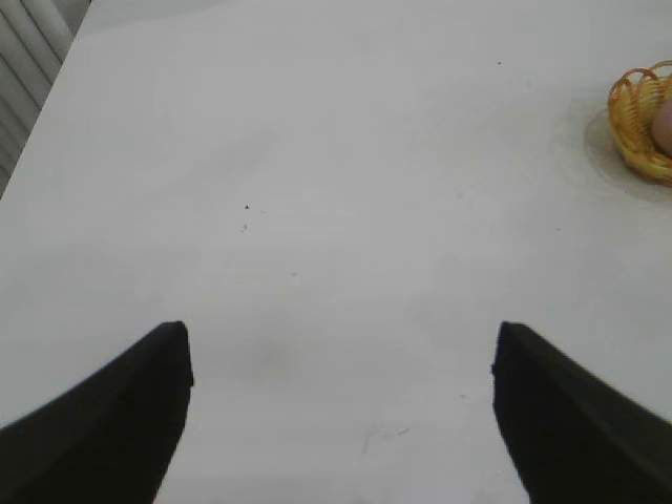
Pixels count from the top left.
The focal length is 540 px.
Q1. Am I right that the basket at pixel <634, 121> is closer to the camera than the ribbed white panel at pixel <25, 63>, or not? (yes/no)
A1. Yes

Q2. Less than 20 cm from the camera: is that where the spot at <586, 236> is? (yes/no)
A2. No

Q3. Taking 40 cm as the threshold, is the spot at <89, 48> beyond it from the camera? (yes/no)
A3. Yes

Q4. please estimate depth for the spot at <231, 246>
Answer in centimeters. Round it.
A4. 41 cm

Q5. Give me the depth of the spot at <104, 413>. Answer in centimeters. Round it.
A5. 8 cm

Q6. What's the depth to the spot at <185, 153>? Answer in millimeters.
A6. 465 mm

